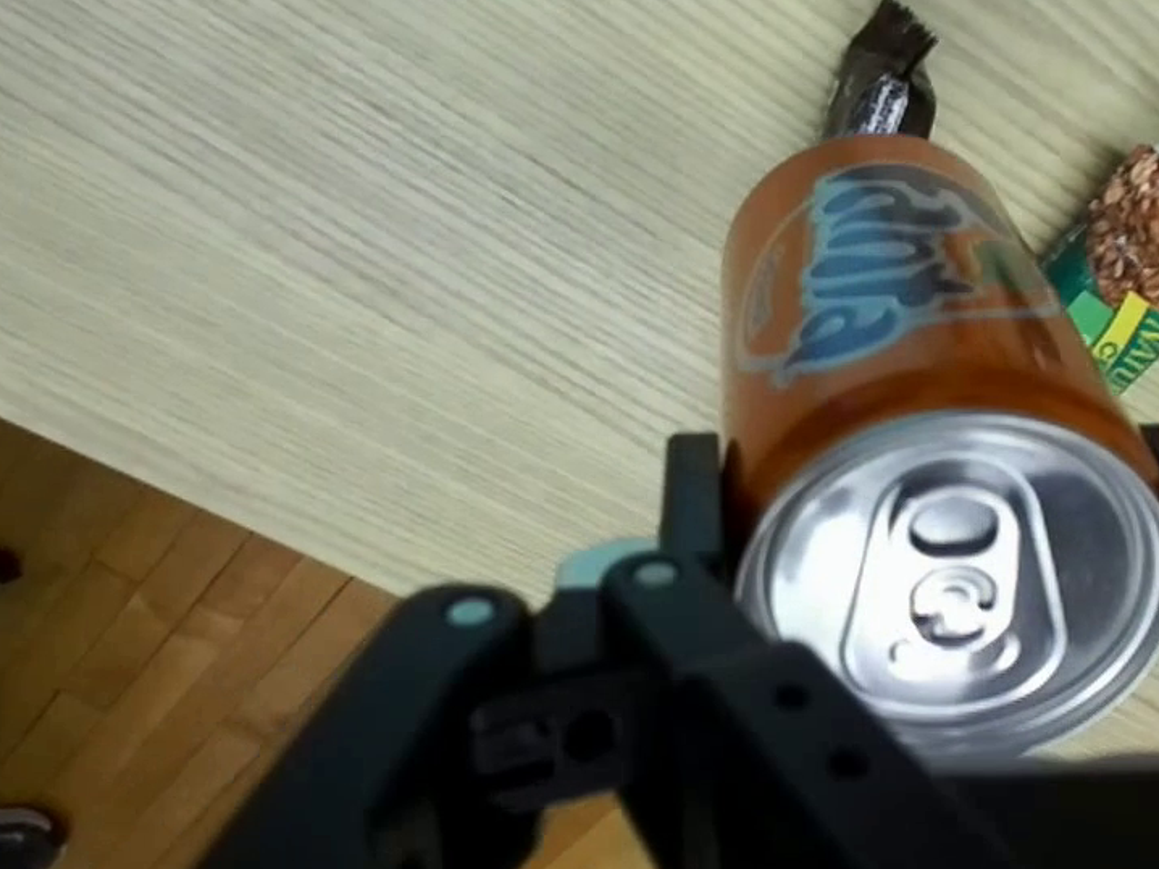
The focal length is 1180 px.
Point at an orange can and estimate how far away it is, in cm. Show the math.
Location: (946, 514)
Opposite edges: (741, 559), (1087, 351)
Size in pixels = √((1087 − 741)² + (559 − 351)²) = 404 px
Actual size ≈ 5.2 cm
Depth = focal length × actual size / size in pixels = 1180 × 5.2 / 404 = 15.2 cm
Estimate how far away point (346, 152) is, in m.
0.320
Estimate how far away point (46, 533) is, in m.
1.256
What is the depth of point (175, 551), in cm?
127.5
